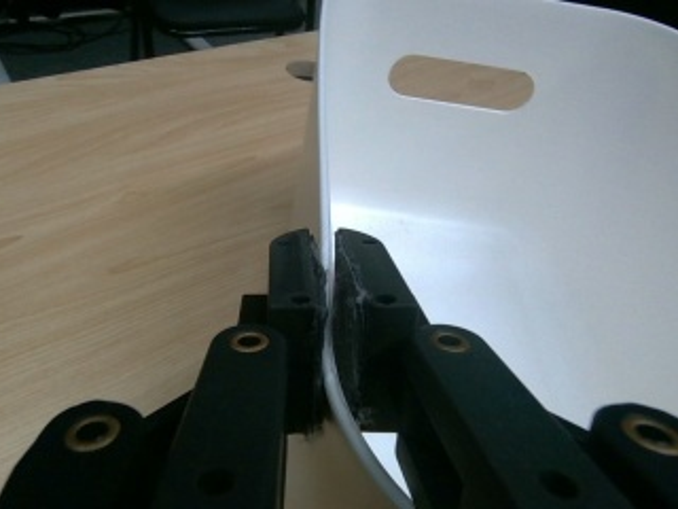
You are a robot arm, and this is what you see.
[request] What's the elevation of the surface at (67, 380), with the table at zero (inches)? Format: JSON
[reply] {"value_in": 0.0}
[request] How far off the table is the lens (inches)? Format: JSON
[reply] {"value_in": 8.4}
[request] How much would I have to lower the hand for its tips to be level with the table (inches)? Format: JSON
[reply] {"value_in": 5.0}
